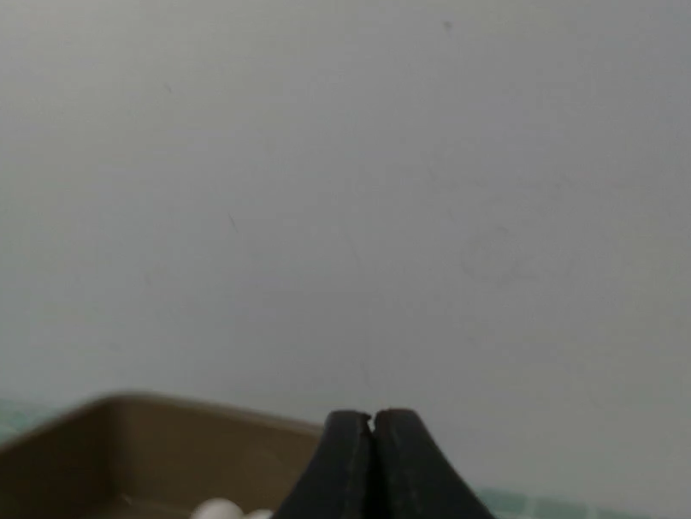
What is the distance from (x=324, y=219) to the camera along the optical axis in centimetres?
67.7

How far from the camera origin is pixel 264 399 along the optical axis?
75.2cm

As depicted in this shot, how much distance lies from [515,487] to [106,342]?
1.424ft

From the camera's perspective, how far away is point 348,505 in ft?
0.284

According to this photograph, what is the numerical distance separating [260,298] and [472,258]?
208 mm

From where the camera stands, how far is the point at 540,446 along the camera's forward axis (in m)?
0.652

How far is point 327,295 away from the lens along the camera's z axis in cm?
69.6

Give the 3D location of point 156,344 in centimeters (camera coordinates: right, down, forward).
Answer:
(-19.1, 8.6, 78.5)

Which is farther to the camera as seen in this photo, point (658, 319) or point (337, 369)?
point (337, 369)

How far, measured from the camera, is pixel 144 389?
2.649 feet

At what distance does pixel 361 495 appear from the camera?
3.52 inches

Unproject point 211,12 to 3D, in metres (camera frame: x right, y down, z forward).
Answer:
(-0.114, -0.210, 0.665)

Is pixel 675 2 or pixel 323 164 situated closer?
pixel 675 2

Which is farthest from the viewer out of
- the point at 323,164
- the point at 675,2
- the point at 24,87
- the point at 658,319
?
the point at 24,87

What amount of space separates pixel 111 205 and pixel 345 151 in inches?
10.10

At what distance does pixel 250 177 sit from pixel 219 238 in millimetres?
69

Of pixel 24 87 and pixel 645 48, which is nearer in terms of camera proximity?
pixel 645 48

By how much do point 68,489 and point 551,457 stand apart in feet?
1.315

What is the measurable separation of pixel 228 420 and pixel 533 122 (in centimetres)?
33.1

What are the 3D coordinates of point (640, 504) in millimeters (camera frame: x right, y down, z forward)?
(239, 199, 630)

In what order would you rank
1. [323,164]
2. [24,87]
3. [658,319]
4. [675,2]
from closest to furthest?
[675,2], [658,319], [323,164], [24,87]

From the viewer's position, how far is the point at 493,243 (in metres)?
0.623

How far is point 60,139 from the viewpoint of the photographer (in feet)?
2.509
